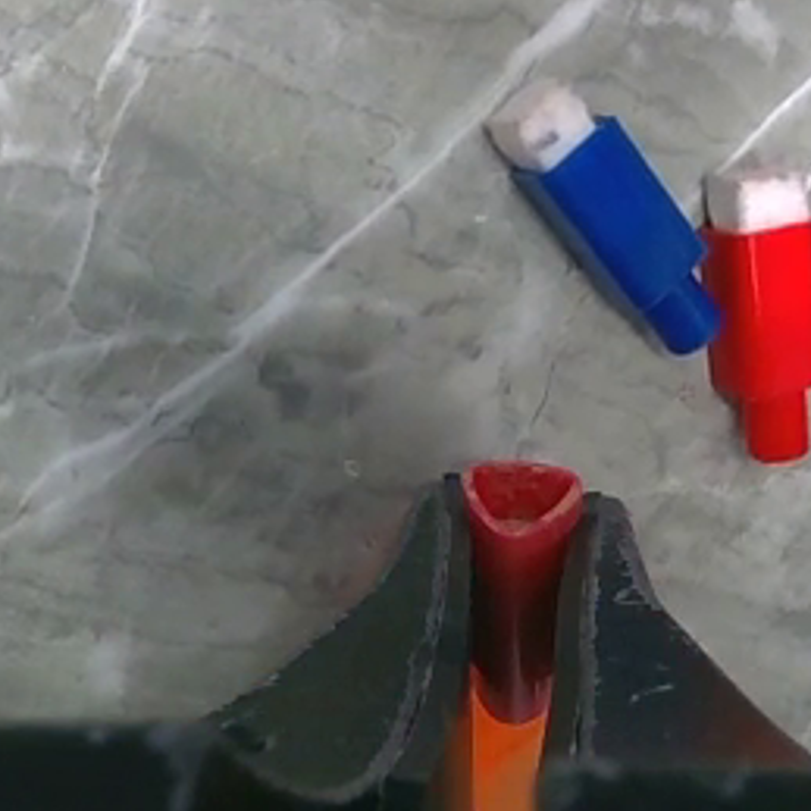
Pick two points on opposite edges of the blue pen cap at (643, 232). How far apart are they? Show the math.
True size ≈ 1.3 cm
Endpoints: (593, 270), (678, 206)
Size in the image = sqrt((678 - 593)^2 + (270 - 206)^2) = 106 px
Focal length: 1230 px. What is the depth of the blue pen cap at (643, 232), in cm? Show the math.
Depth = focal length * true size / size in the image = 1230 * 1.3 / 106 = 15.1 cm
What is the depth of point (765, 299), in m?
0.164
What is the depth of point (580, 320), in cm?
16.6
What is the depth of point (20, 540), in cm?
14.3
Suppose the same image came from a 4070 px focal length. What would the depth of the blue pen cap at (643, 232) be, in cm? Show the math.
Depth = focal length * true size / size in the image = 4070 * 1.3 / 106 = 49.9 cm
